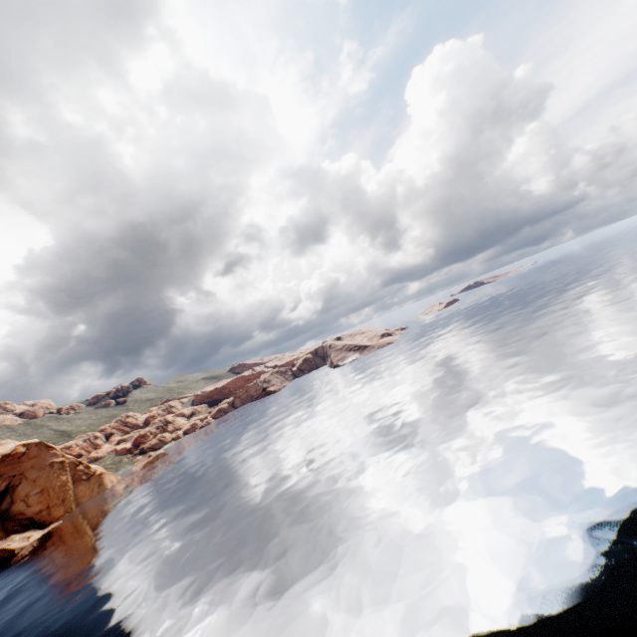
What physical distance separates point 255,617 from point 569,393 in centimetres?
3581

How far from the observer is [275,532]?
103 feet

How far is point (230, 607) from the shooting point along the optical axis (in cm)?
2400

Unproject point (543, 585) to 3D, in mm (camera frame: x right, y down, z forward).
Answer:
(11613, 13766, 16406)

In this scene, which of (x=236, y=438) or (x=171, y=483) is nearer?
(x=171, y=483)

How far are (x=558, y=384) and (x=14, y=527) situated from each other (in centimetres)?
10391

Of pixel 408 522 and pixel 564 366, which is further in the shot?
pixel 564 366

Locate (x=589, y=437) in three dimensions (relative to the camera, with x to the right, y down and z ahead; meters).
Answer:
(22.18, 9.73, 26.05)

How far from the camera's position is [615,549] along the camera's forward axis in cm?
1669

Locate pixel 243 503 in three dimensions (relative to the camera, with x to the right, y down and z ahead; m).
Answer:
(-9.67, 23.77, 41.00)

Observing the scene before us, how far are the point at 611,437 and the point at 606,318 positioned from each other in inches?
1525

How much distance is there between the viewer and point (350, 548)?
2483cm

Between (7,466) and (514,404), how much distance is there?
103436mm

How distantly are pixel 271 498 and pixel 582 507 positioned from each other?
3113cm

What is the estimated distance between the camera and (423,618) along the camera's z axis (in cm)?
1730

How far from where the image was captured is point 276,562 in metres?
26.9

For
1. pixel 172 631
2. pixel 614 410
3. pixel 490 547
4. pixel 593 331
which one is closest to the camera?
pixel 490 547

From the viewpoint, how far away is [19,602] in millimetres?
39688

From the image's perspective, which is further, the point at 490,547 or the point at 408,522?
the point at 408,522

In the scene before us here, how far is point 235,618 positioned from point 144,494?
52.7 metres

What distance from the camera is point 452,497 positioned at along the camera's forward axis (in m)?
25.8

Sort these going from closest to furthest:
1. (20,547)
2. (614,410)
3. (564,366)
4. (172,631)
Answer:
(172,631) → (614,410) → (564,366) → (20,547)

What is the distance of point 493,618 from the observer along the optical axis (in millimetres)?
15844
